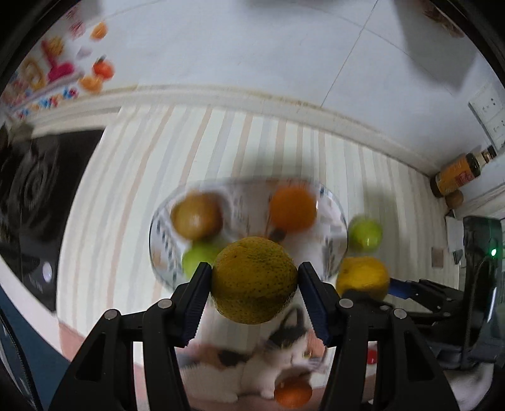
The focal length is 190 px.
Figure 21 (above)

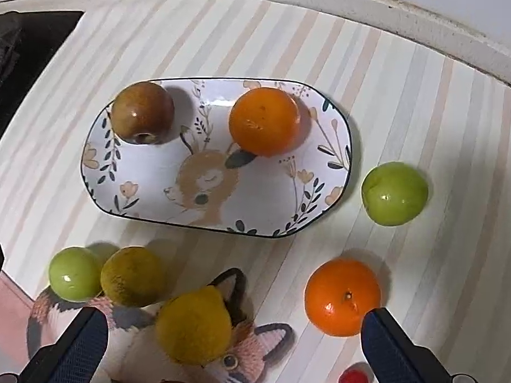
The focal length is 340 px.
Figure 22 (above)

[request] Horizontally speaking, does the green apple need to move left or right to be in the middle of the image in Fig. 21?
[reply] left
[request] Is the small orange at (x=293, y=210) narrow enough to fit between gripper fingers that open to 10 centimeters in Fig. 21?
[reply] yes
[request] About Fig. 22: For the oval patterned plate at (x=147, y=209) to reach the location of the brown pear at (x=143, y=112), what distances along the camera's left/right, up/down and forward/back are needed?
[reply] left 0.2 centimeters, up 9.0 centimeters and back 2.1 centimeters
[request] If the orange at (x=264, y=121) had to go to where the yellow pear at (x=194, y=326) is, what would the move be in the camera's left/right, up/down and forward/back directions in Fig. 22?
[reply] left 5.5 centimeters, down 16.3 centimeters and back 3.1 centimeters
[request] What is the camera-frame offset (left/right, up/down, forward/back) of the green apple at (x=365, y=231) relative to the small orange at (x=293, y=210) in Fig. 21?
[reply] right 11.6 centimeters, down 3.1 centimeters and forward 1.8 centimeters
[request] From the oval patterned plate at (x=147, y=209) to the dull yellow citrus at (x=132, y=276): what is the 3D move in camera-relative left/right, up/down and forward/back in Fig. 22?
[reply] left 0.1 centimeters, down 5.6 centimeters and back 5.1 centimeters
